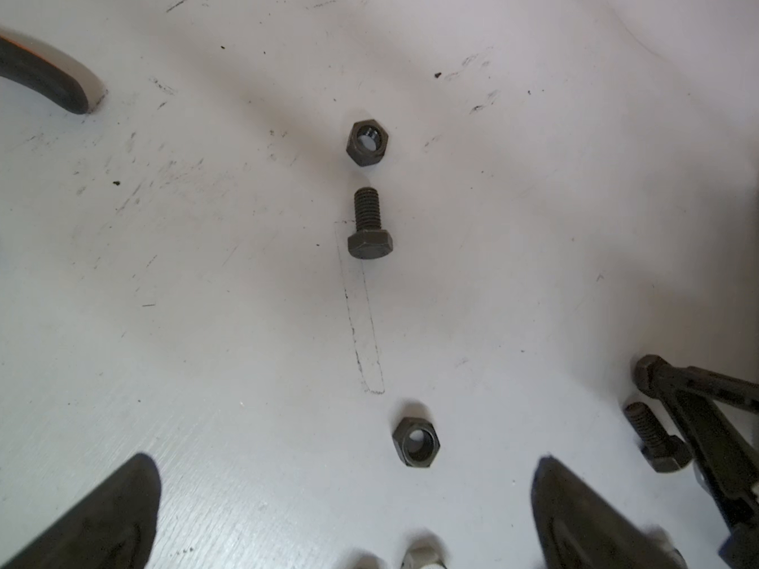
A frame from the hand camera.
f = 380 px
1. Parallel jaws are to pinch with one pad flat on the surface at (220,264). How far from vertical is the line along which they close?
0°
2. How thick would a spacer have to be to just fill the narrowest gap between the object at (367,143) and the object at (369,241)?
0.016 m
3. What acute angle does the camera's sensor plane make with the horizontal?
18°
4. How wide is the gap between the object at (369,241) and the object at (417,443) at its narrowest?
0.080 m
